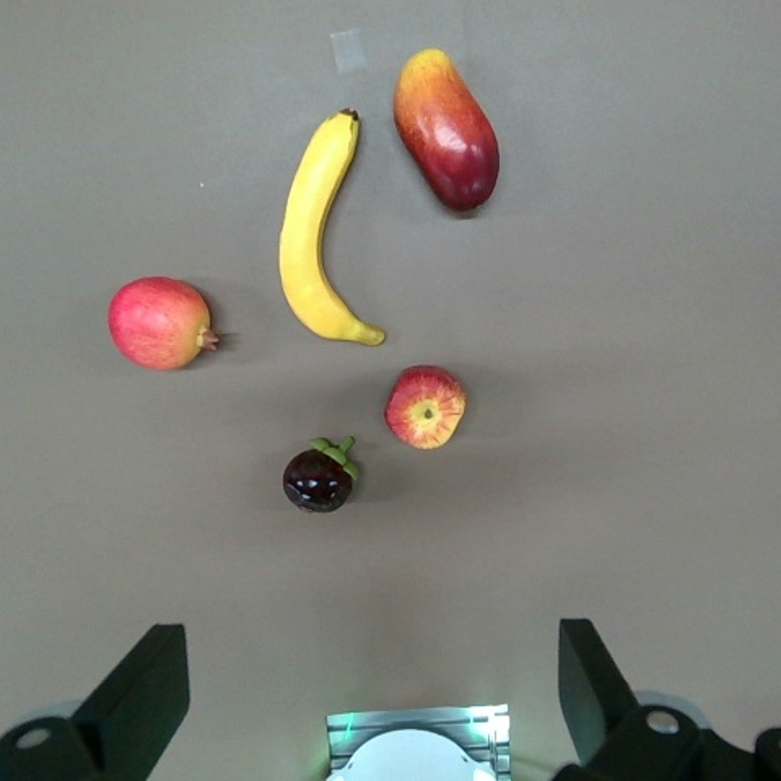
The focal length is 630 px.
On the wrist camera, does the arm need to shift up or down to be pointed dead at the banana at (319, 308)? up
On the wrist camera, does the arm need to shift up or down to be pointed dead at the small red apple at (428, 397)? up
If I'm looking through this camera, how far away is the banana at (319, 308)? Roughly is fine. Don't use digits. five hundred twenty-nine millimetres
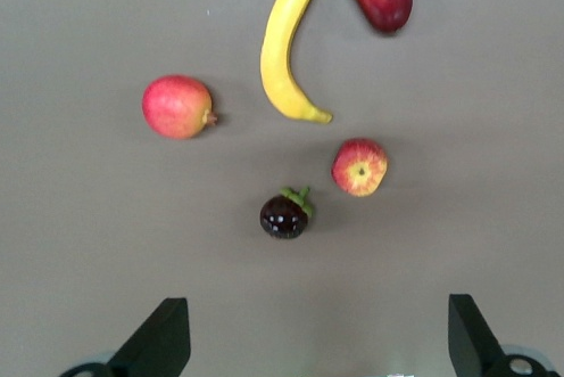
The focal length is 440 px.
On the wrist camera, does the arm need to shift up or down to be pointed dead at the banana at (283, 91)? up
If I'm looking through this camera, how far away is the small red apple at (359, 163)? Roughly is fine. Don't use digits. five hundred twenty-four millimetres
